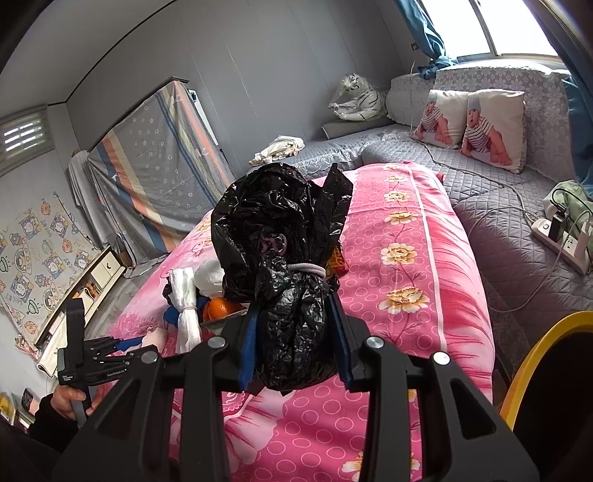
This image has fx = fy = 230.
Q: When you look at this photo, can you tell me which of the two, the point at (330, 149) or the point at (341, 406), is positioned farther away from the camera that took it? Answer in a sentence.
A: Looking at the point at (330, 149) and the point at (341, 406), the one further back is the point at (330, 149).
Q: Distance of the point at (177, 313) from the lens? No need to be exact. Answer in a sentence.
A: Measured from the camera, the point at (177, 313) is 0.3 metres away.
Q: Camera distance of the point at (237, 54)? No need to be exact. Answer in a sentence.
A: From where the picture was taken, the point at (237, 54) is about 1.8 metres away.
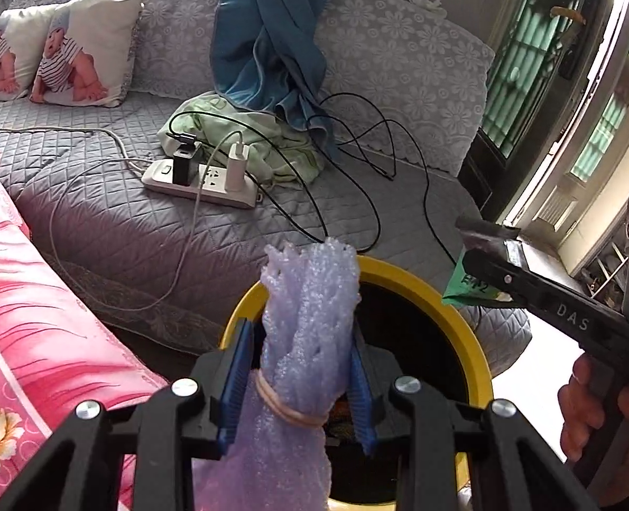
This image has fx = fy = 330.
Q: When you look at this photo, can you tell me which of the two, the point at (414, 324) or the point at (290, 102), is positioned farther away from the camera that took it? Answer in a sentence.
A: Looking at the point at (414, 324) and the point at (290, 102), the one further back is the point at (290, 102).
Q: Distance of the point at (448, 267) from the lens? No need to be exact. Answer in a sentence.
A: Measured from the camera, the point at (448, 267) is 0.6 metres away.
Q: Camera distance of the point at (436, 341)? No need to be exact. Answer in a sentence.
A: From where the picture was taken, the point at (436, 341) is about 0.4 metres away.
